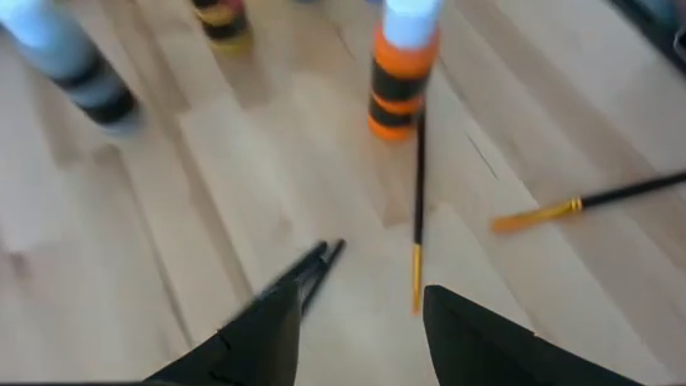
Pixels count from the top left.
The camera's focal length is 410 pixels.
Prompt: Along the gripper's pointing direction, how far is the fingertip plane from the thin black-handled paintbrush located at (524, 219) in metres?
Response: 0.135

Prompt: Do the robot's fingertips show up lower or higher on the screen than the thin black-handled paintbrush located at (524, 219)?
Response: lower

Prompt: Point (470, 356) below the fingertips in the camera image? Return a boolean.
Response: true

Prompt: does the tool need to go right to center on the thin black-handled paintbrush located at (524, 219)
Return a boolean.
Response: true

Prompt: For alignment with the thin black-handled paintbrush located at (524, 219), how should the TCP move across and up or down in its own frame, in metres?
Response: right 0.109, then down 0.022

